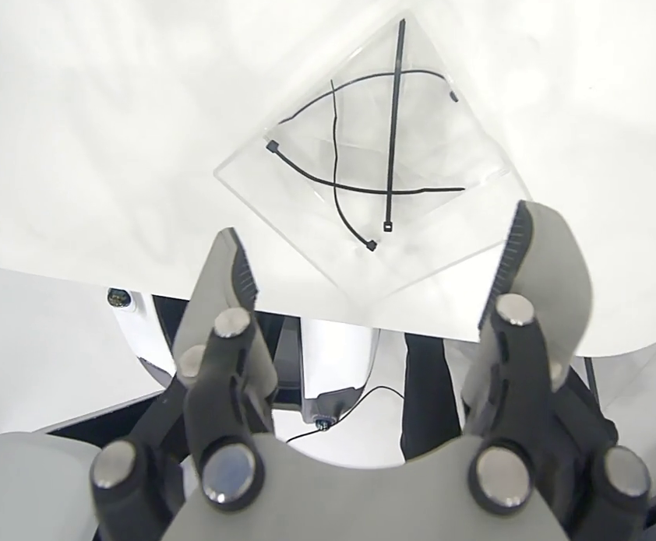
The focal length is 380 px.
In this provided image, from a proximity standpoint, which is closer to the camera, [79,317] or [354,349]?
[354,349]

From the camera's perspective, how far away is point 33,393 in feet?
6.095

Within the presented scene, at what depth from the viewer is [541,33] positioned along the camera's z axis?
11.9cm

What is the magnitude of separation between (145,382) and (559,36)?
1820 millimetres

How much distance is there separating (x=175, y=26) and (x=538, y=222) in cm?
15.5

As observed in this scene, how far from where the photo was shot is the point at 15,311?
1.485m

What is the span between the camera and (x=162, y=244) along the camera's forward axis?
234mm

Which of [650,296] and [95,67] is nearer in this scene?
[95,67]

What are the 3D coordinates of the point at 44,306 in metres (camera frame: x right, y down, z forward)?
(-1.014, 0.129, 1.431)

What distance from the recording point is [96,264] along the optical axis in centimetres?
25.9

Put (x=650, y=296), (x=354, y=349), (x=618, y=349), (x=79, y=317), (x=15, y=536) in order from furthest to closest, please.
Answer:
1. (x=79, y=317)
2. (x=354, y=349)
3. (x=15, y=536)
4. (x=618, y=349)
5. (x=650, y=296)

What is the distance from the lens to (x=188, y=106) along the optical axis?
6.57 inches

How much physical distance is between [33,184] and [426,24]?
23.1 cm

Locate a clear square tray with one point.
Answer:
(448, 267)

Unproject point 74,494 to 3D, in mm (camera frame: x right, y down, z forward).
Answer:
(-212, 189, 343)

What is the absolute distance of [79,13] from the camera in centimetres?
14.7

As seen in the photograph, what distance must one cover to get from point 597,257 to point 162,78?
0.233 meters

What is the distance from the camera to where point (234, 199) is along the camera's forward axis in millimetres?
200
